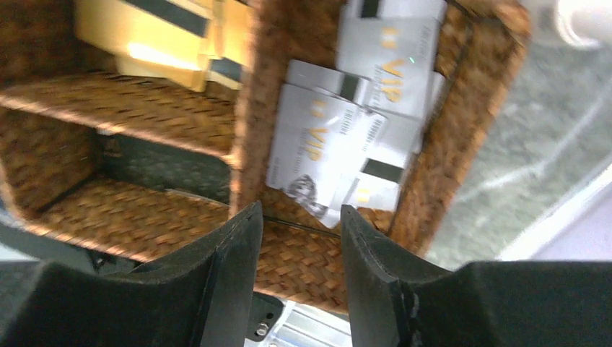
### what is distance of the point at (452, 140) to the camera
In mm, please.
About 168 millimeters.

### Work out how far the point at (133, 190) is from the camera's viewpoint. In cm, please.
Estimated at 26.8 centimeters.

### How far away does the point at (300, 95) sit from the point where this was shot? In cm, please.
I'd say 21.5 centimeters.

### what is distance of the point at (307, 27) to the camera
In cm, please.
Maybe 19.9 centimeters.

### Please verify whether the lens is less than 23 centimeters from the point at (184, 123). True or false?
true

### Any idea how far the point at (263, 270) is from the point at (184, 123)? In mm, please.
Somewhere around 111 millimeters.

